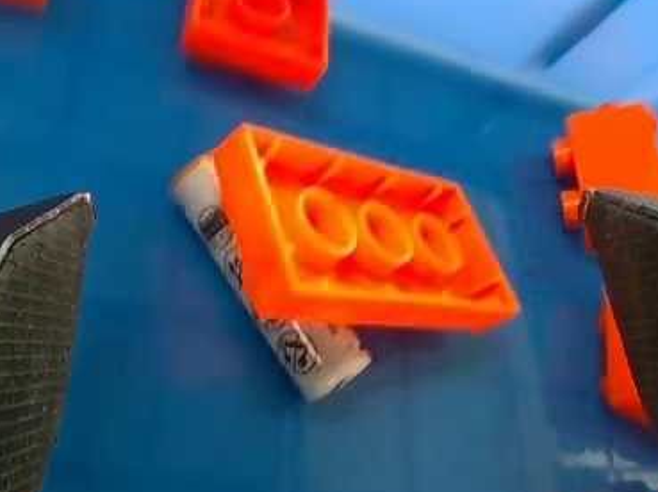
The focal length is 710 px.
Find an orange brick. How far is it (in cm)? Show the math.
Pixel: (352, 239)
Endpoints: (357, 324), (373, 160)
Apparent span = sqrt((373 - 357)^2 + (324 - 160)^2) = 165 px
Real span: about 3.6 cm
Depth = focal length * real span / apparent span = 710 * 3.6 / 165 = 15.5 cm
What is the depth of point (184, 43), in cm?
18.1
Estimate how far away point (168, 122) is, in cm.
17.0
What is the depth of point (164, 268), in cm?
15.2
